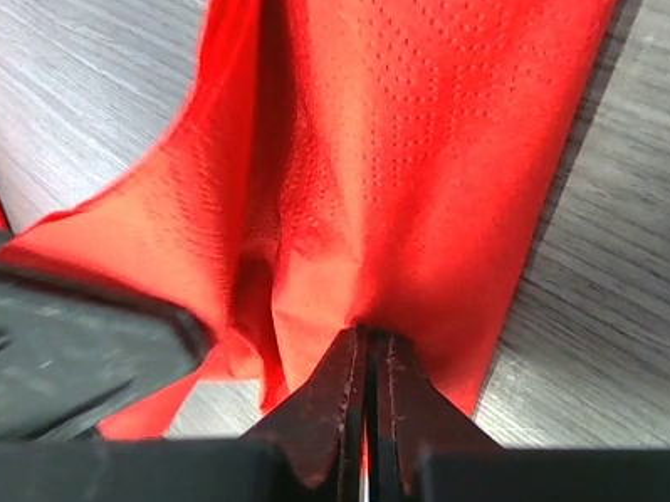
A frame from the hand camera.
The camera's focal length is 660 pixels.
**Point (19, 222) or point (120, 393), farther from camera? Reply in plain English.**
In terms of distance to the camera, between point (19, 222) and point (120, 393) the larger belongs to point (19, 222).

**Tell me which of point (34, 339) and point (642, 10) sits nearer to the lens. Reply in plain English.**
When point (34, 339) and point (642, 10) are compared by distance to the camera, the closer is point (642, 10).

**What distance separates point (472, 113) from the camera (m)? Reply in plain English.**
The distance from the camera to point (472, 113) is 0.100 m.

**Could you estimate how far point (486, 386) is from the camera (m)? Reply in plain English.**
Looking through the camera, point (486, 386) is about 0.141 m away.

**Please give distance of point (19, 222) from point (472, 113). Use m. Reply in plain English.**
The real-world distance between point (19, 222) and point (472, 113) is approximately 0.388 m.

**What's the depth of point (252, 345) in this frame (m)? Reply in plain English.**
The range from the camera to point (252, 345) is 0.161 m.

